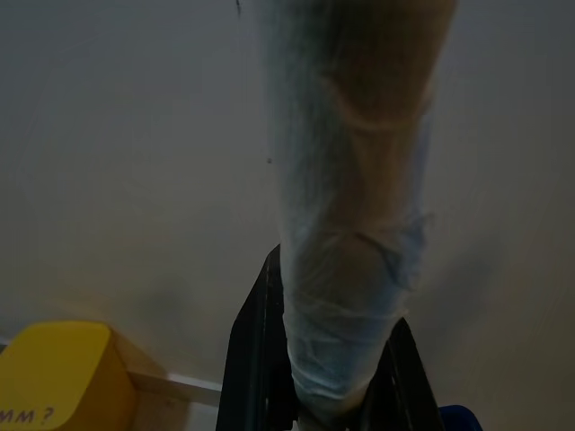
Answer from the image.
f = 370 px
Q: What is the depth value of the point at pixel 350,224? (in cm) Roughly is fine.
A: 5 centimeters
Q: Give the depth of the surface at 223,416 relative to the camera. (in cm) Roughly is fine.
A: 6 centimeters
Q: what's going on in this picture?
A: in a dim room, a long pale wrapped-looking object sits upright between dark gripper fingers in front of a plain wall, with something yellow off to the lower left.
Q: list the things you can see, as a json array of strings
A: ["long pale wrapped-looking object", "black gripper fingers", "yellow object with rounded corners and dark markings", "dark blue object", "plain wall"]
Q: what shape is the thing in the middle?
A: it's long and roughly cylindrical, getting narrower toward the bottom.
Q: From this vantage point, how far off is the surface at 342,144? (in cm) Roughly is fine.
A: 5 centimeters
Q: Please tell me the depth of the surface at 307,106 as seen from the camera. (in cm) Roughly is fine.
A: 5 centimeters
